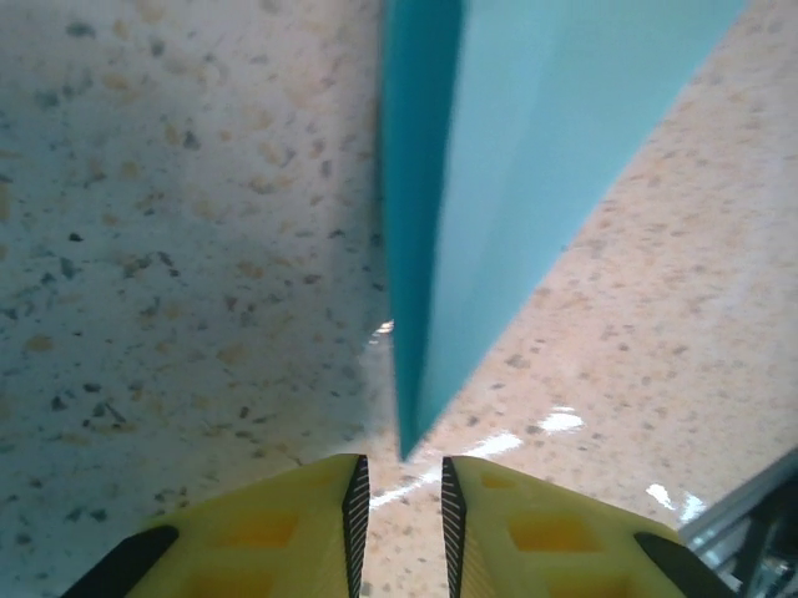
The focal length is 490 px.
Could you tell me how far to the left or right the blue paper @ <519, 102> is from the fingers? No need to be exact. 2 centimeters right
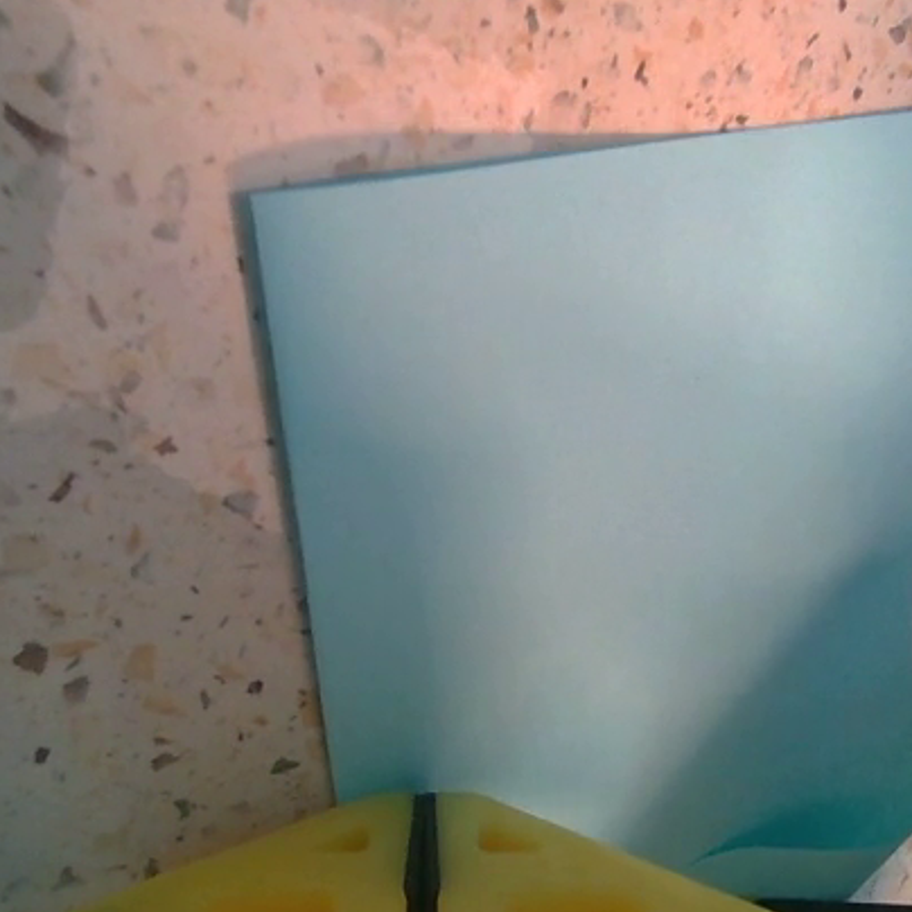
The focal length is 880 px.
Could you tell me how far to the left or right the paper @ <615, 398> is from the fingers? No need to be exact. 2 centimeters right
